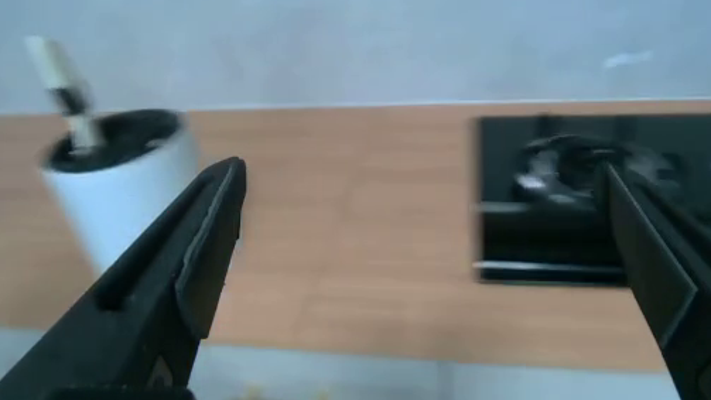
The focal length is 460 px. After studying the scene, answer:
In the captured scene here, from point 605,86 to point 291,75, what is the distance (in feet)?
2.15

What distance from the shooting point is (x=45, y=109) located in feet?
3.68

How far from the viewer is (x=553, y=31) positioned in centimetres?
84.4

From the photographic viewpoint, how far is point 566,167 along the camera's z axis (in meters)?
0.66

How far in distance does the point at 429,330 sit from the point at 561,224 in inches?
9.09

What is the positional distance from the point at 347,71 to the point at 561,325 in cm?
68.5

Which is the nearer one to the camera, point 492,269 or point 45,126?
point 492,269

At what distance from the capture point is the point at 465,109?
2.793 feet

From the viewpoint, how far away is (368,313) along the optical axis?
0.52 m

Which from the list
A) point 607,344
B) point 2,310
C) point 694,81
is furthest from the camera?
point 694,81

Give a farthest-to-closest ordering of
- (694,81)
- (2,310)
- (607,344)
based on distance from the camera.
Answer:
(694,81) > (2,310) > (607,344)

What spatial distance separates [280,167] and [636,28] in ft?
2.30

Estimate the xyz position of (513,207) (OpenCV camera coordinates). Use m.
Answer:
(0.215, 0.010, 0.616)

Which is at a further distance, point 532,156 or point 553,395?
point 532,156

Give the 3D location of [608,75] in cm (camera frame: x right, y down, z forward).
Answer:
(50.3, -24.8, 87.6)

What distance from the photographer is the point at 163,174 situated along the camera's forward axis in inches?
19.48

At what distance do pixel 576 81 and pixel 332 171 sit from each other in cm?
54.0

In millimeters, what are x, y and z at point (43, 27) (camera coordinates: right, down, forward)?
(-679, -377, 1036)

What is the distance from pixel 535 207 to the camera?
2.004 ft

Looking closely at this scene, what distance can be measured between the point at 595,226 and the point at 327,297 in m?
0.35

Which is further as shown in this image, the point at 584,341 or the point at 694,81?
the point at 694,81

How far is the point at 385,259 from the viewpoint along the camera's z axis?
1.897 ft

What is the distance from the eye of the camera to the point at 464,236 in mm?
589
